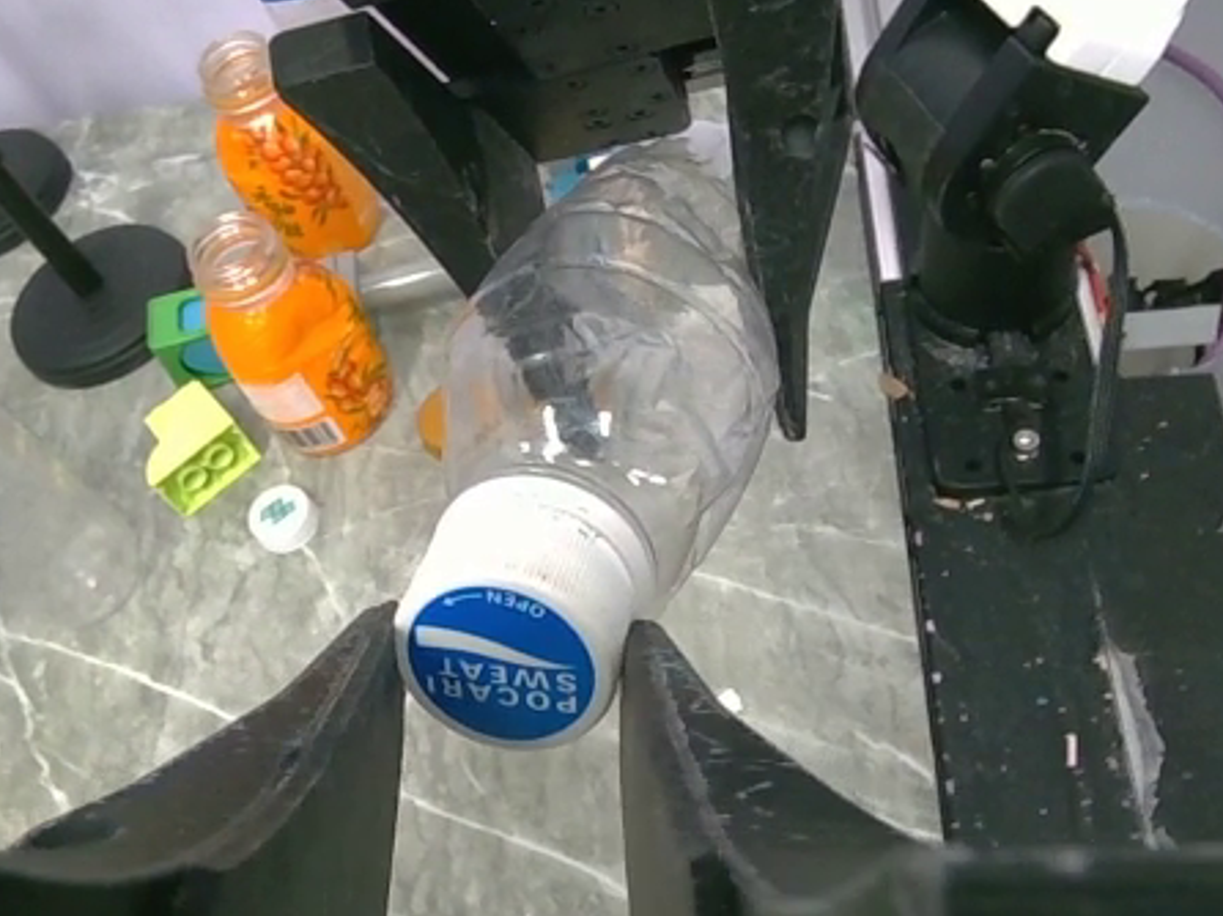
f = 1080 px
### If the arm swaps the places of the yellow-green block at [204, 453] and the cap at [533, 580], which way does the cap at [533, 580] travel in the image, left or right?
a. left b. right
a

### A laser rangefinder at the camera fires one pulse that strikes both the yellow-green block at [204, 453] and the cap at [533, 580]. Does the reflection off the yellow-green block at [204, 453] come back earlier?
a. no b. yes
a

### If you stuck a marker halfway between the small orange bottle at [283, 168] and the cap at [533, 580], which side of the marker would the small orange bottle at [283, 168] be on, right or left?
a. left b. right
a

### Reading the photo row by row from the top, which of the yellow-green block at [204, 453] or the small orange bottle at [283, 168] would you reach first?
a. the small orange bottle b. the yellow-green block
a

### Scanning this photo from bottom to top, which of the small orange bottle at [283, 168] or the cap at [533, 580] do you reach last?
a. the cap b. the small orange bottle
b

